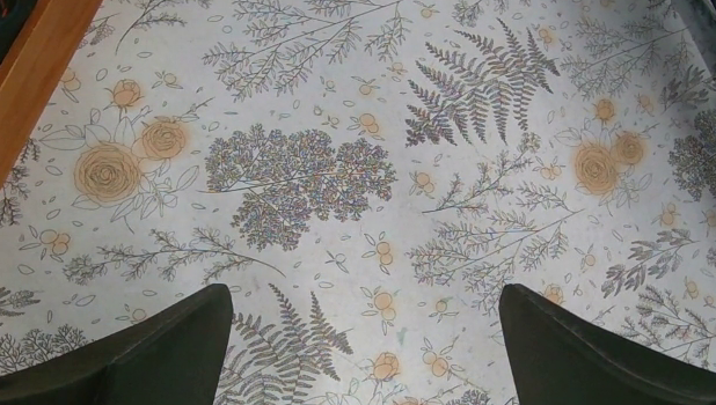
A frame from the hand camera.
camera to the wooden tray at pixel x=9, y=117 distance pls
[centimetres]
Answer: 29.0 centimetres
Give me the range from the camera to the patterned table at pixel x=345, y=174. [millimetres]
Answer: 356 millimetres
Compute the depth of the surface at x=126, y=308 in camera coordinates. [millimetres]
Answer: 305 millimetres
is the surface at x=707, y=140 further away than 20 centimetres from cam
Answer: yep
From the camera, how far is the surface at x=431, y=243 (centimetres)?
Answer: 35.8 centimetres
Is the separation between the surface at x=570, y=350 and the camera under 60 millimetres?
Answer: nope
